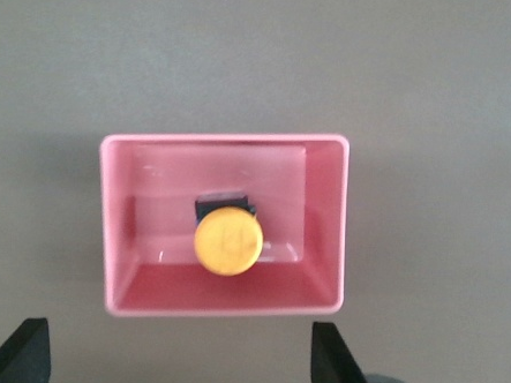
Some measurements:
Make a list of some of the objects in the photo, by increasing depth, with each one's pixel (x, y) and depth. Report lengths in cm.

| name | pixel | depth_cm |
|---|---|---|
| yellow round cap | [228, 240] | 25.7 |
| black plastic part | [205, 204] | 30.8 |
| pink plastic bin | [297, 184] | 33.6 |

